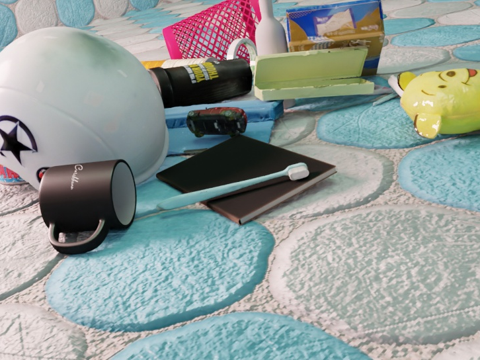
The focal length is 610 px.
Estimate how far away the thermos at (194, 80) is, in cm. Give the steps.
Opposite edges: (159, 88), (252, 76)
Real size parallel to the image plane ≈ 17.6 cm
Apparent size = √((252 - 159)² + (88 - 76)²) = 94 px
Depth = focal length × real size / apparent size = 610 × 17.6 / 94 = 114.2 cm
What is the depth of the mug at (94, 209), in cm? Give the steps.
Opposite edges: (39, 204), (136, 204)
Real size parallel to the image plane ≈ 11.0 cm
Apparent size = 136 - 39 = 97 px
Depth = focal length × real size / apparent size = 610 × 11.0 / 97 = 69.2 cm
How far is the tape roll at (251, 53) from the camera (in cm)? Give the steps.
Opposite edges: (254, 43), (254, 78)
Real size parallel to the image plane ≈ 7.2 cm
Apparent size = 78 - 43 = 35 px
Depth = focal length × real size / apparent size = 610 × 7.2 / 35 = 125.5 cm
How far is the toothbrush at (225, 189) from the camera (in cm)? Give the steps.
Opposite edges: (157, 206), (308, 169)
Real size parallel to the image plane ≈ 17.9 cm
Apparent size = √((308 - 157)² + (206 - 169)²) = 155 px
Depth = focal length × real size / apparent size = 610 × 17.9 / 155 = 70.4 cm
